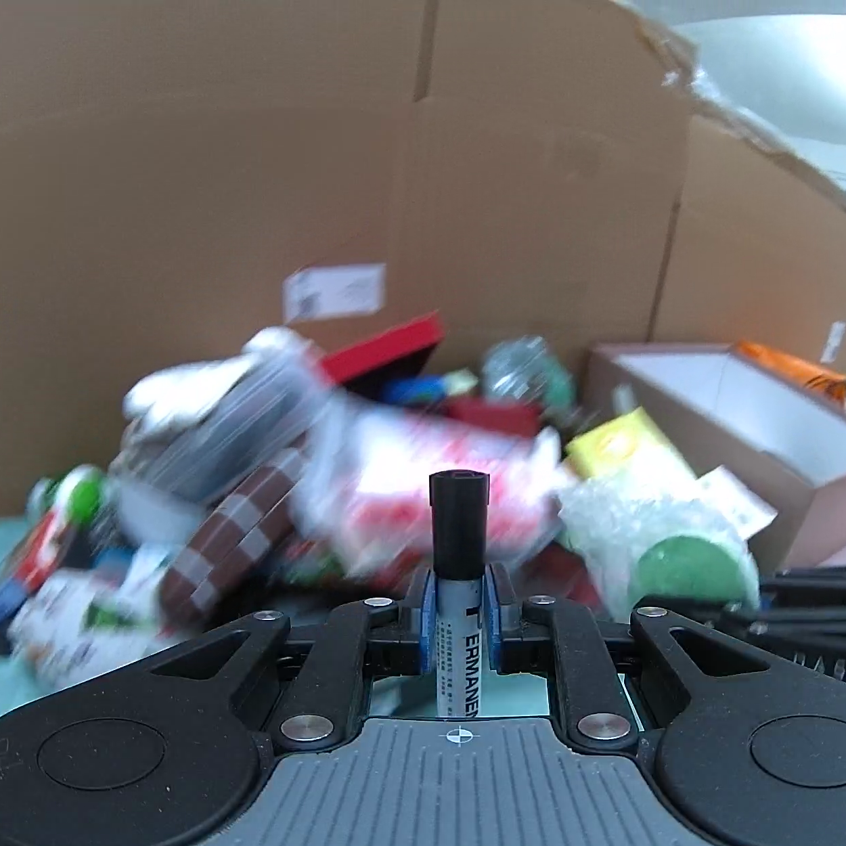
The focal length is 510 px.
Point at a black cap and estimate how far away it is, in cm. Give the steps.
Pixel: (455, 493)
Edge pixels: (432, 525), (485, 525)
Size in pixels = 485 - 432 = 53 px
Real size ≈ 1.3 cm
Depth = focal length × real size / size in pixels = 510 × 1.3 / 53 = 12.5 cm
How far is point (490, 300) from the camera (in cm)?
47.1
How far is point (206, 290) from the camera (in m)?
0.351
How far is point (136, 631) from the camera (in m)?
0.221
